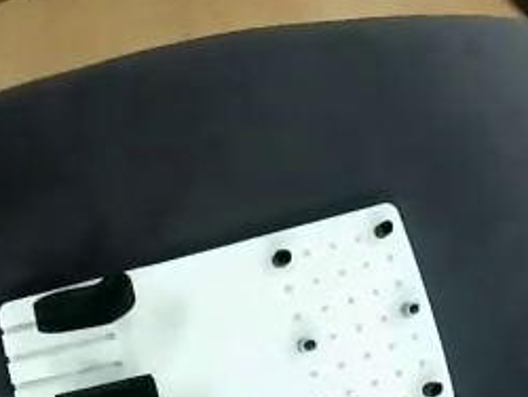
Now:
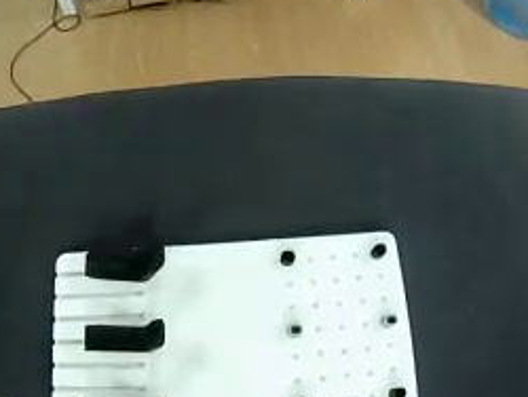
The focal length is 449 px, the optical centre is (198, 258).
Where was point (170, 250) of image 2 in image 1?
[135, 274]
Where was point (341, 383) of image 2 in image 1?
[369, 392]
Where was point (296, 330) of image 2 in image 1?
[309, 343]
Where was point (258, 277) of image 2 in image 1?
[252, 287]
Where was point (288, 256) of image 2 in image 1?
[282, 255]
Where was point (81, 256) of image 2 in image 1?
[27, 303]
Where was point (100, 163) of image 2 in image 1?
[26, 178]
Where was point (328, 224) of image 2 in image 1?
[317, 206]
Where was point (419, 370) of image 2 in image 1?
[449, 360]
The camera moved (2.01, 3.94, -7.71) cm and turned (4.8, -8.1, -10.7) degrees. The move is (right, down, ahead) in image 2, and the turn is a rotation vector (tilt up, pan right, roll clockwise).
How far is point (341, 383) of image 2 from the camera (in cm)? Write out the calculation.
Match in image 1: (369, 392)
Lens distortion: too large to triangulate
Depth ≈ 32.8 cm
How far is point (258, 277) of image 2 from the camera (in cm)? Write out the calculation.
Match in image 1: (252, 287)
Lens distortion: small
Corrected for the turn = (252, 287) rotated by (-4.8, 8.1, 10.7) degrees = (308, 342)
Parallax in y = 342 − 277 = 65 px
Pixels from centre = 342 − 258 = 84 px
Depth = (focal length × move down − pixels from centre × move ahead) / parallax = (449 × 3.94 − 84 × (-7.71)) / 65 = (1769.06 − (-647.64)) / 65 = 2416.7 / 65 = 37.2 cm
